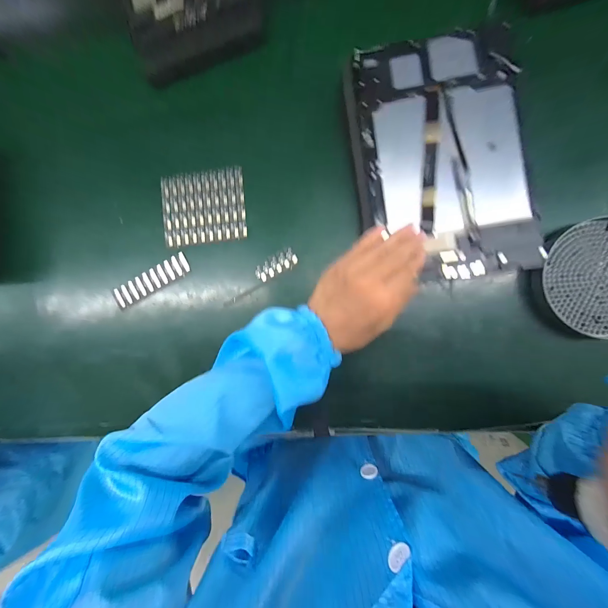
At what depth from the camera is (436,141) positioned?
0.268 meters

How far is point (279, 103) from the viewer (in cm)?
31.9

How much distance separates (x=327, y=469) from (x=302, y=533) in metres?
0.094

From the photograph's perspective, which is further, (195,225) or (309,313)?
(195,225)

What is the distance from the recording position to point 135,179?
32.3 cm

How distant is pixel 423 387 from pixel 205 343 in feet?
0.801

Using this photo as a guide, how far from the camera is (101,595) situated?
0.160 meters

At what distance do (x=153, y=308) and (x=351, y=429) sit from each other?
0.874 feet

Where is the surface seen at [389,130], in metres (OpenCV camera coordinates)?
(0.085, -0.173, 0.274)

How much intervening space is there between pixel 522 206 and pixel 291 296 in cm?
24.1

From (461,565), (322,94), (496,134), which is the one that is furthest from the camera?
(322,94)

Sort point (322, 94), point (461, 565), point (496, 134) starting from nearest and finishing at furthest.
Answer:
point (461, 565)
point (496, 134)
point (322, 94)

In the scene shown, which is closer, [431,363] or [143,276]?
[431,363]

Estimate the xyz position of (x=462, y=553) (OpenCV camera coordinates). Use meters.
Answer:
(0.125, 0.196, 0.216)

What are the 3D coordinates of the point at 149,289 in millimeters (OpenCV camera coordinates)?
(-182, -17, 323)

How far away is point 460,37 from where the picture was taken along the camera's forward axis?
0.874 ft

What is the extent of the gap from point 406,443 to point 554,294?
23.3 centimetres

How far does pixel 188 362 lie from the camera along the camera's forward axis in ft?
1.040

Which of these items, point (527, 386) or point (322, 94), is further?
point (322, 94)

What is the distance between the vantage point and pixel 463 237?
0.265 meters

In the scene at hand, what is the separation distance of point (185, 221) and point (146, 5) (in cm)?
25.4

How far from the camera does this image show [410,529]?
0.757 feet

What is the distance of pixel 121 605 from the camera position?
0.519 ft
